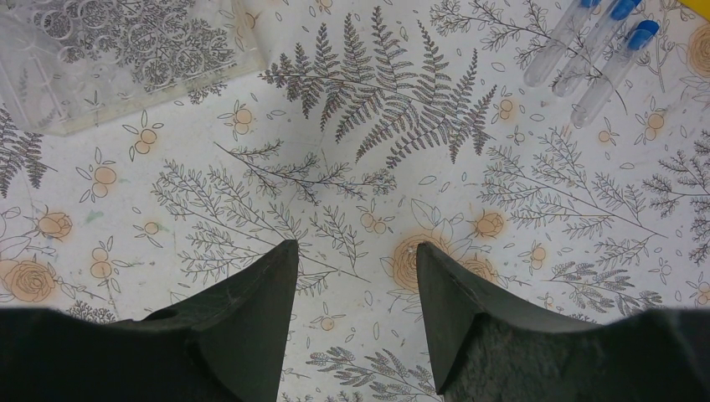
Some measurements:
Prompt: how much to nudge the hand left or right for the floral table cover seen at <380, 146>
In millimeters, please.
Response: Right: 16 mm.

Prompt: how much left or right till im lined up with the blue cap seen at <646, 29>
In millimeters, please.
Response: Right: 199 mm.

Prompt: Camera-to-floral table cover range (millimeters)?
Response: 244 mm.

